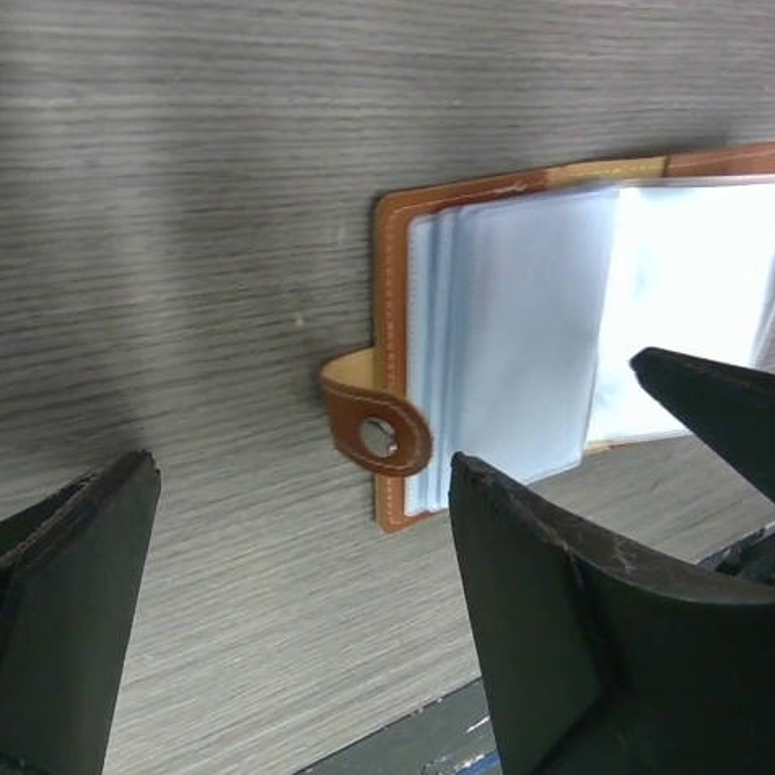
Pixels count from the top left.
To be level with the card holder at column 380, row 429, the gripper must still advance 6 millimetres.
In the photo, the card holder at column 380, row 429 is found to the right of the gripper.
